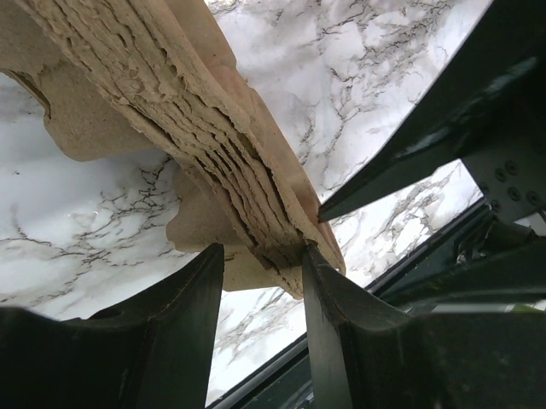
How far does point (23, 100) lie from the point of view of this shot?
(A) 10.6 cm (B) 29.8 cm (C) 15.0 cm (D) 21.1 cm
(C) 15.0 cm
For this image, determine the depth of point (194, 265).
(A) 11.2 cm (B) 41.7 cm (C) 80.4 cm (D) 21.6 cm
(A) 11.2 cm
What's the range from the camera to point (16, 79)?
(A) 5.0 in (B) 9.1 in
(A) 5.0 in
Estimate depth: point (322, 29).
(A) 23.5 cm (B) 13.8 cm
(A) 23.5 cm
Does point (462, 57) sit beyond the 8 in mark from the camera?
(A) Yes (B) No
(B) No
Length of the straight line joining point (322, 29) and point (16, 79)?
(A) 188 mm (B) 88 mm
(A) 188 mm
